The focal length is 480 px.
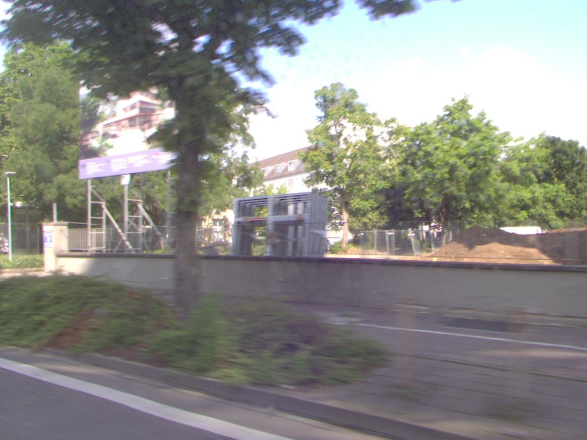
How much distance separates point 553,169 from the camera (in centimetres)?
6124

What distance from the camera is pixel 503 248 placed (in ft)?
79.2

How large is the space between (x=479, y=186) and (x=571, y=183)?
118 ft

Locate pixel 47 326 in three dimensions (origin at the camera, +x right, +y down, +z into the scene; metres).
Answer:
(-3.87, 1.63, 7.95)

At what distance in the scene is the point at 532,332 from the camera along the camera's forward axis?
23.5 feet

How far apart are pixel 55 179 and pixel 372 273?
23.1m

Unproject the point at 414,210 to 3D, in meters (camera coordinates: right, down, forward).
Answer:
(12.37, -0.95, 47.86)

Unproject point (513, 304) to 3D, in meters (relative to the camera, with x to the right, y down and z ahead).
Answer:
(3.79, 1.39, 7.82)

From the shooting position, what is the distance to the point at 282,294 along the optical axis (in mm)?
10967

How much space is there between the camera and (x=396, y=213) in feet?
166

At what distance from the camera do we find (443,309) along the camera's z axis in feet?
28.2

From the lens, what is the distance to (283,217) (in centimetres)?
1262

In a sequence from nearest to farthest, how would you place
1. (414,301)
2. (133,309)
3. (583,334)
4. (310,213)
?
(583,334)
(133,309)
(414,301)
(310,213)

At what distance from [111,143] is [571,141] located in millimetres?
63718

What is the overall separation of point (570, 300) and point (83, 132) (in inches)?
618

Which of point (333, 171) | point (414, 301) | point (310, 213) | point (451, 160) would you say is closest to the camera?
point (414, 301)

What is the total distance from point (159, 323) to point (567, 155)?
66486mm

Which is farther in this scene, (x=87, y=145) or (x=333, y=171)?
(x=333, y=171)

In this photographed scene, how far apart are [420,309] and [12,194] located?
3019 centimetres

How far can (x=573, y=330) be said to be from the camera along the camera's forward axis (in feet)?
23.3

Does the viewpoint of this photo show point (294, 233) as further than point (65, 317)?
Yes

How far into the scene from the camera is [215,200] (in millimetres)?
31165
